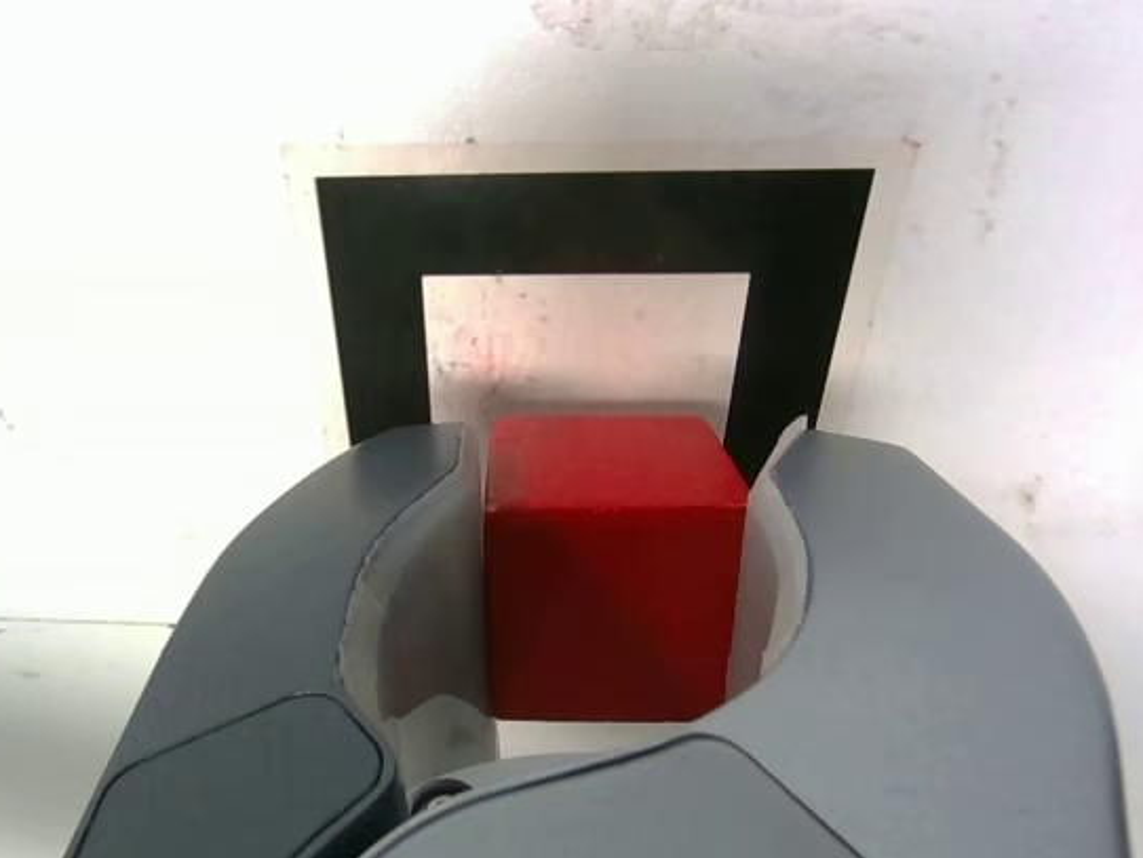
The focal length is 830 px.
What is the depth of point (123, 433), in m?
0.18
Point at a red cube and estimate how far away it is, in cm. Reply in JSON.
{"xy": [616, 511], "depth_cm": 11.6}
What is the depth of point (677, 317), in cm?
15.7
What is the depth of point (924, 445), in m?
0.17
